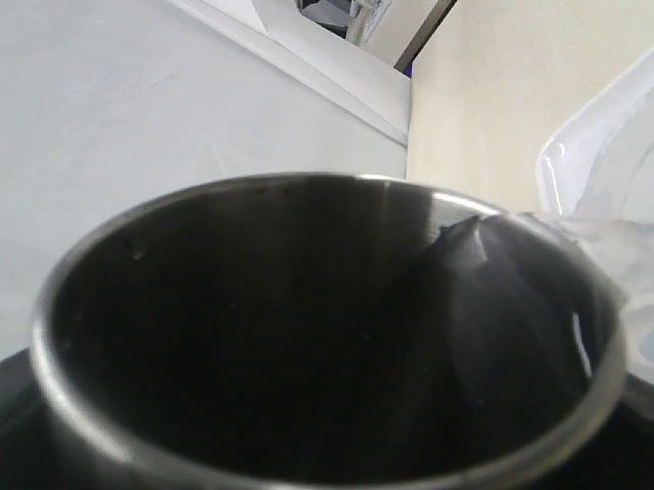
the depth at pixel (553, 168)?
Approx. 412 millimetres.
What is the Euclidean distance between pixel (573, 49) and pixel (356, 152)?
Approx. 325 millimetres.
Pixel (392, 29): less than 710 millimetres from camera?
Nope.
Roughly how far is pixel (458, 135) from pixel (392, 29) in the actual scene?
Approx. 697 millimetres.
